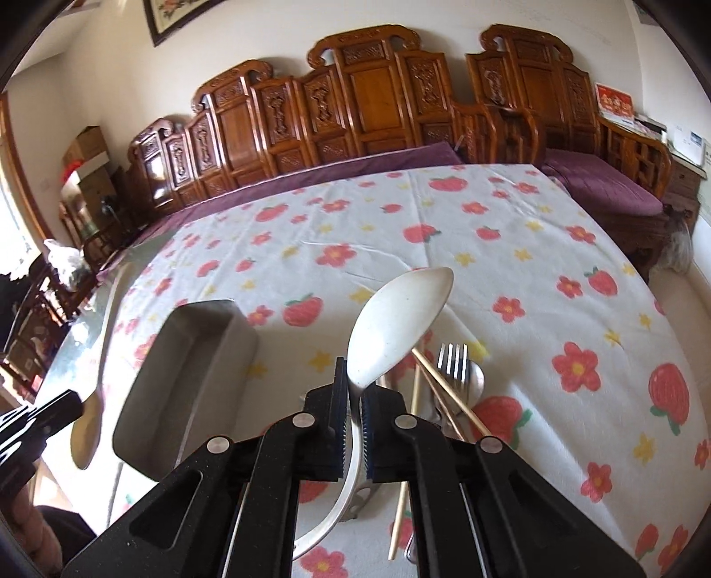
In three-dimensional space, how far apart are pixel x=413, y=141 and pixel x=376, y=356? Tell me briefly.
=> 122.7 cm
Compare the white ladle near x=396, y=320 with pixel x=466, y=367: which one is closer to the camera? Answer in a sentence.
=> I'd say the white ladle near x=396, y=320.
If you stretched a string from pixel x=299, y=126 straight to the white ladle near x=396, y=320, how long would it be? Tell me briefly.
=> Around 131.6 cm, point to point.
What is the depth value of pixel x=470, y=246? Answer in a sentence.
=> Its depth is about 33.8 cm.
